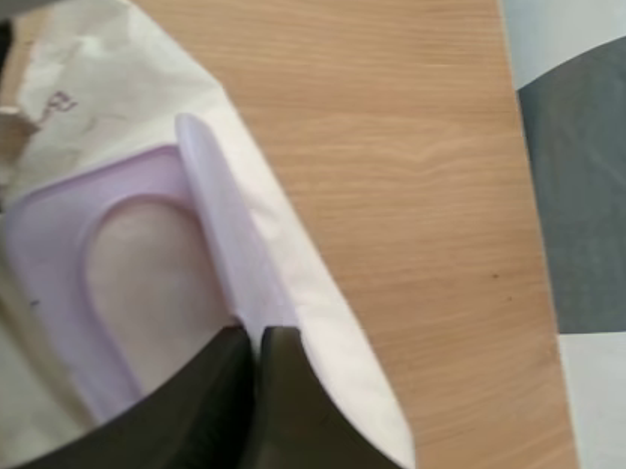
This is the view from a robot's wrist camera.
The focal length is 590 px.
Question: which one is more distant pixel (553, 308) or pixel (259, 466)
Answer: pixel (553, 308)

Question: If I'm looking through this camera, how far away is pixel (473, 142)?
Answer: 32.6 centimetres

Question: What's the spatial distance between pixel (553, 308) and pixel (131, 29)?
Answer: 27.5 centimetres

Question: I'd like the distance from the camera to pixel (587, 14).
Answer: 32.0 centimetres

Question: In terms of distance to the camera, which is greater: pixel (243, 360) or pixel (131, 29)?
Answer: pixel (131, 29)

